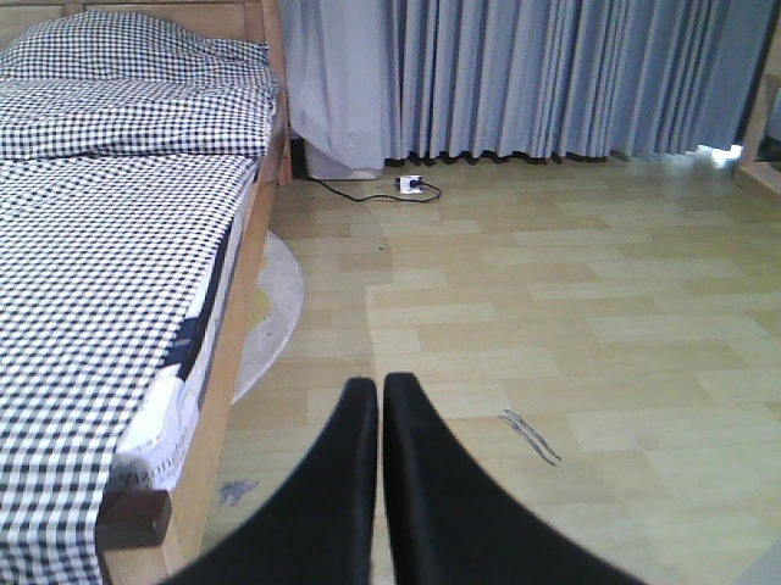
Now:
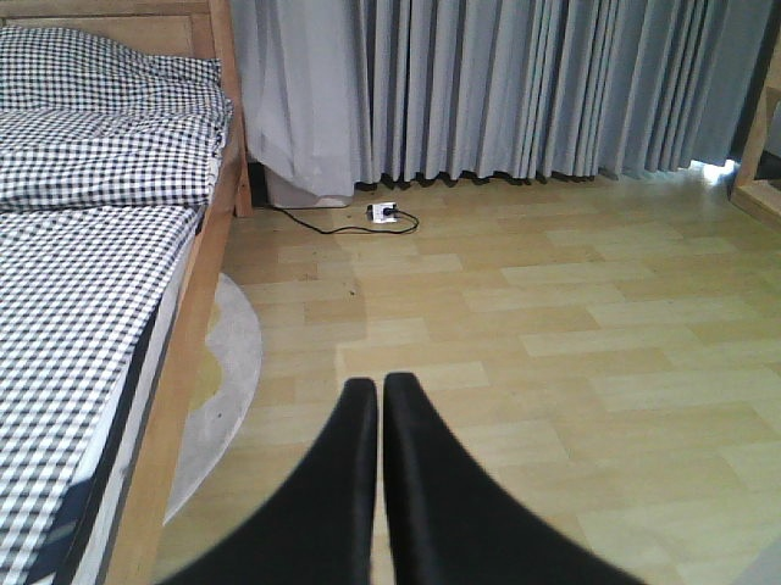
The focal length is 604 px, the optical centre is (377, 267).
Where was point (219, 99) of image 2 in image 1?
[268, 76]
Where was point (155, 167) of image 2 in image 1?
[222, 123]
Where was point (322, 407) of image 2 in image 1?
[354, 332]
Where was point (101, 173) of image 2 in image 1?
[180, 127]
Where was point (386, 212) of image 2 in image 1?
[412, 184]
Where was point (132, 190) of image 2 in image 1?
[204, 141]
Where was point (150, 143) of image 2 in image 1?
[217, 105]
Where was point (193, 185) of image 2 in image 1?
[253, 139]
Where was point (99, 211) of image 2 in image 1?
[178, 157]
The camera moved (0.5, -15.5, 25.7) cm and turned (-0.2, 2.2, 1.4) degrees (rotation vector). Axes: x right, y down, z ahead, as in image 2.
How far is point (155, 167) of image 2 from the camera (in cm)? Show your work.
Same point in image 1: (222, 123)
Lens distortion: small
With the camera's turn undone = (222, 123) rotated by (0.2, -2.2, -1.4) degrees = (193, 123)
Shift in y = 123 - 167 = -44 px
Pixels from centre = 123 - 267 = -144 px
Depth = (focal length * move down - pixels from centre * move ahead) / shift = (604 * (-15.5) - (-144) * 25.7) / (-44) = (-9362 - (-3700.8)) / (-44) = -5661.2 / (-44) = 128.7 cm
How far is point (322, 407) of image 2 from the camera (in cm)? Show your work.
Same point in image 1: (354, 332)
Lens distortion: small
With the camera's turn undone = (354, 332) rotated by (0.2, -2.2, -1.4) degrees = (332, 331)
Shift in y = 331 - 407 = -76 px
Pixels from centre = 331 - 267 = 64 px
Depth = (focal length * move down - pixels from centre * move ahead) / shift = (604 * (-15.5) - 64 * 25.7) / (-76) = (-9362 - 1644.8) / (-76) = -11006.8 / (-76) = 144.8 cm
